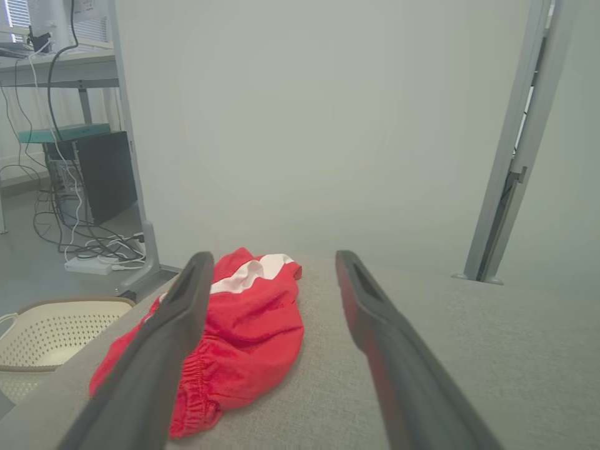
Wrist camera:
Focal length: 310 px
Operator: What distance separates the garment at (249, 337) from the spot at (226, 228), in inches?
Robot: Somewhere around 26.4 inches.
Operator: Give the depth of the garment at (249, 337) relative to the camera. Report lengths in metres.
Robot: Roughly 0.285 metres.
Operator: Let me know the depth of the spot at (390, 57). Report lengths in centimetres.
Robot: Estimated at 65.3 centimetres.
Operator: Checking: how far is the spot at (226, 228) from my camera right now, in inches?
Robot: Maybe 36.5 inches.
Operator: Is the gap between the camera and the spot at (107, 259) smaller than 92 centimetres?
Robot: no
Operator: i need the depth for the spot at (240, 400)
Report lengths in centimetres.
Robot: Maybe 23.7 centimetres.
